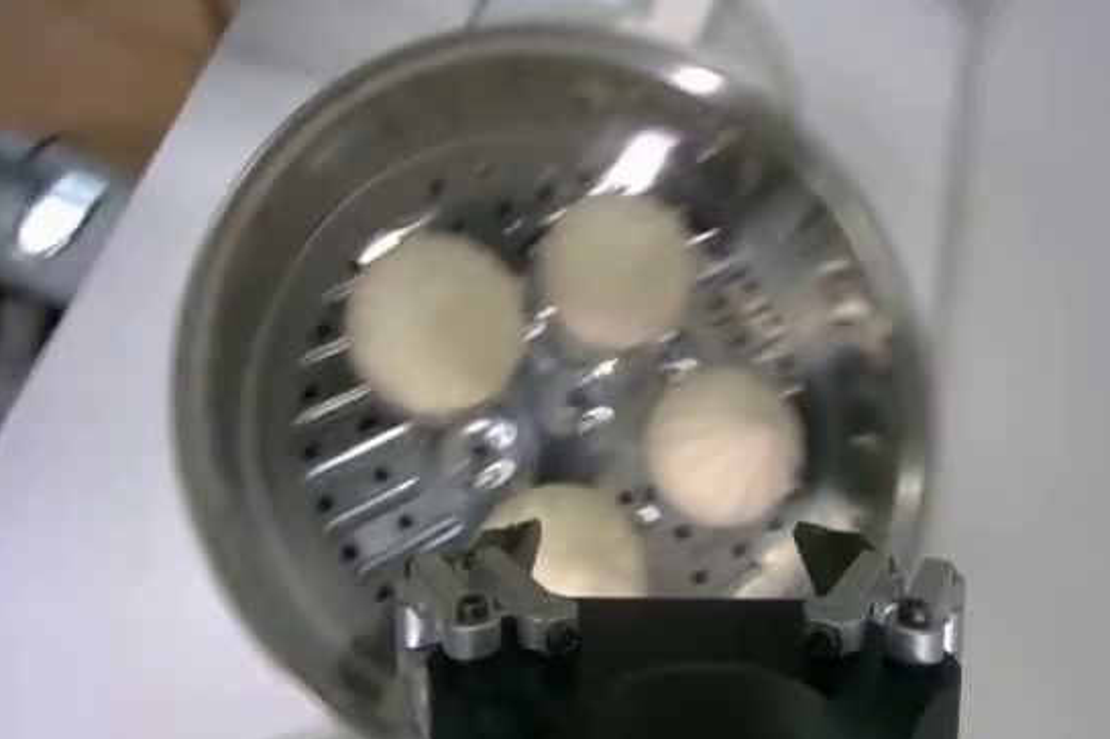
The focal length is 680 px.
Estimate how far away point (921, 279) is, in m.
0.615
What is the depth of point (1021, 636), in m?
0.468
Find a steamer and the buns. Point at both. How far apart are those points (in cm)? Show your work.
Steamer: at (227, 308), depth ~ 23.3 cm
Buns: at (616, 265), depth ~ 30.1 cm
Difference across the image ~ 13.5 cm
Depth difference = 30.1 - 23.3 = 6.8 cm
Straight-line distance = sqrt(difference across the image**2 + depth difference**2) = sqrt(13.5**2 + 6.8**2) = 15.1 cm
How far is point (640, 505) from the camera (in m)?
0.321
